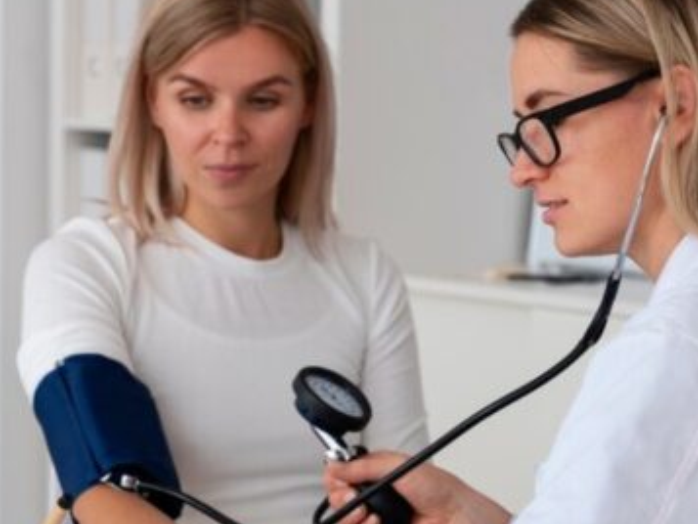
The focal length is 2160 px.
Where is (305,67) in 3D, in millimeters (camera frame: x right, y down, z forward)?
(-51, -231, 2564)

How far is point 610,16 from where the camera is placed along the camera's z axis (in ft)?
5.74

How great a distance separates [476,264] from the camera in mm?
3885

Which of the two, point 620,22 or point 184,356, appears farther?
point 184,356

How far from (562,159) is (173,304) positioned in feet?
2.72

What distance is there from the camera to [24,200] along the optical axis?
4297mm

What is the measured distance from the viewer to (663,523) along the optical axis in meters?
1.55

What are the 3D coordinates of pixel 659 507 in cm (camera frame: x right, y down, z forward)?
(22, 18, 155)

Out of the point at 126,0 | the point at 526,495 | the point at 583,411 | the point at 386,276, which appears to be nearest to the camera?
the point at 583,411

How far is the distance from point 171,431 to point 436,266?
1.44m

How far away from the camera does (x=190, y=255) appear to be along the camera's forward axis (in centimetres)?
254

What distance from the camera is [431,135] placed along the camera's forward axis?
12.5ft

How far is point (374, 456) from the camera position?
2.01 meters

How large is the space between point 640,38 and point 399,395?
93 centimetres

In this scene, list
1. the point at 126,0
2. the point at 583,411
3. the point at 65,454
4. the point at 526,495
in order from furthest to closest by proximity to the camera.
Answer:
1. the point at 126,0
2. the point at 526,495
3. the point at 65,454
4. the point at 583,411

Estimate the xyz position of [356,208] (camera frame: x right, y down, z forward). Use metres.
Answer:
(0.01, -0.09, 3.72)

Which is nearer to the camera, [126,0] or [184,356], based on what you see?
[184,356]

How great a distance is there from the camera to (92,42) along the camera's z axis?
4.20 metres

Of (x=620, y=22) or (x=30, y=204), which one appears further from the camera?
(x=30, y=204)

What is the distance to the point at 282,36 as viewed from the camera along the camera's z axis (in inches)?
99.2

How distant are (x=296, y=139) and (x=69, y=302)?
382 millimetres

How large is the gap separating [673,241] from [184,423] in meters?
0.84

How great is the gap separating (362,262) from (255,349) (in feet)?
0.70
